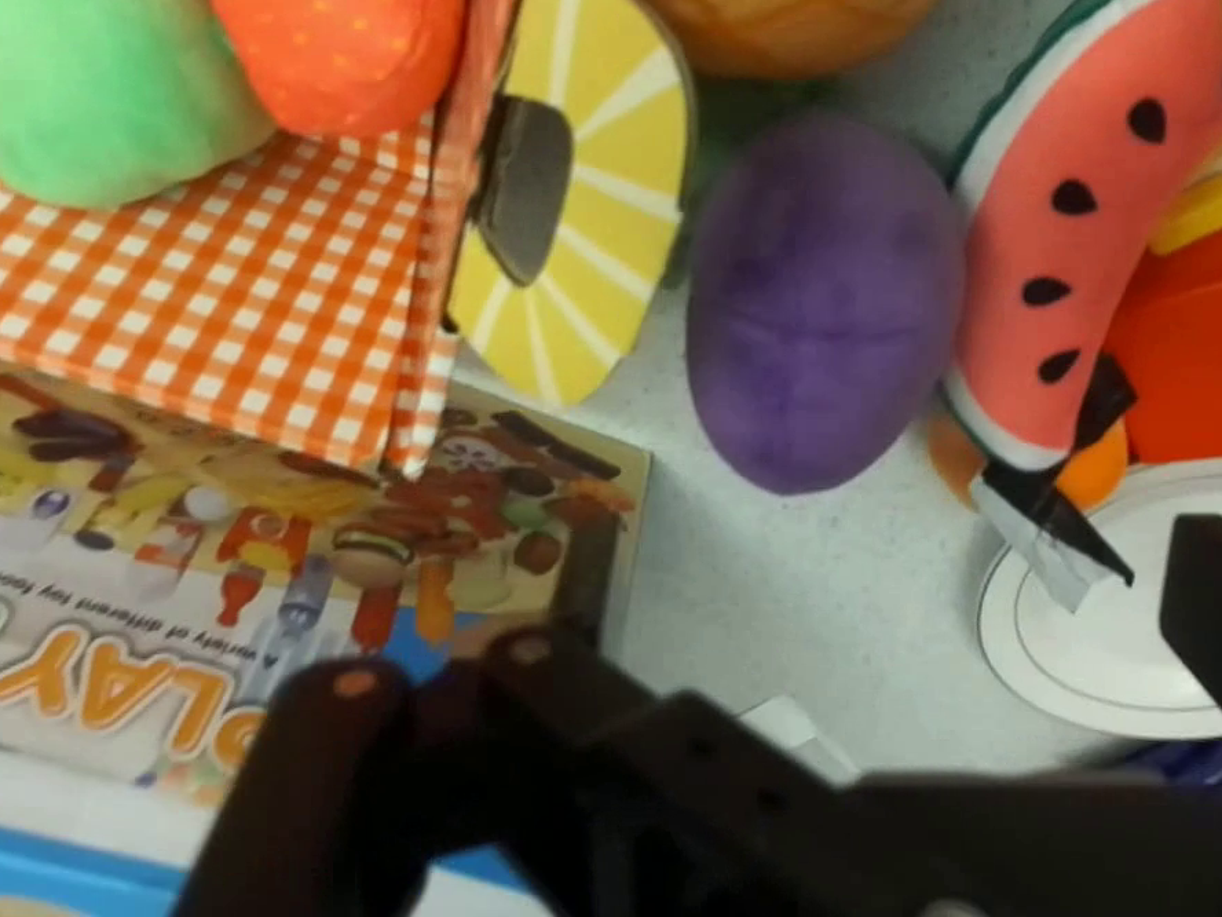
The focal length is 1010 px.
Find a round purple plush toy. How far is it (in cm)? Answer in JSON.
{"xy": [829, 267], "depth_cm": 20.2}
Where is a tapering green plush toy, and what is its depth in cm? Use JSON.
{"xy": [113, 109], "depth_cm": 21.4}
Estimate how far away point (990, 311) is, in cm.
24.5
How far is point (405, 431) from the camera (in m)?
0.23
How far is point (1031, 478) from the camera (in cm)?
27.5
